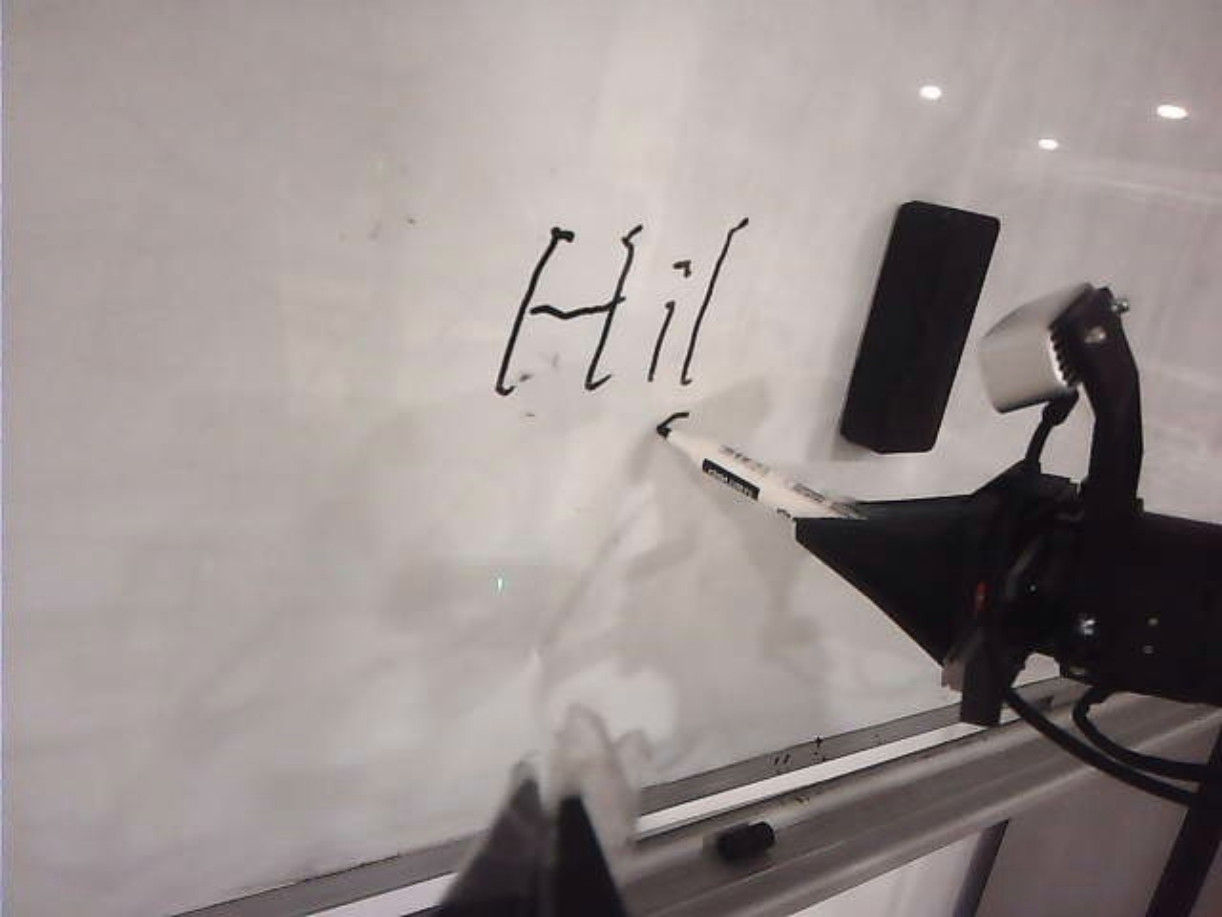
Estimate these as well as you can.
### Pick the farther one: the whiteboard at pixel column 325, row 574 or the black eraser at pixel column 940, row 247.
black eraser

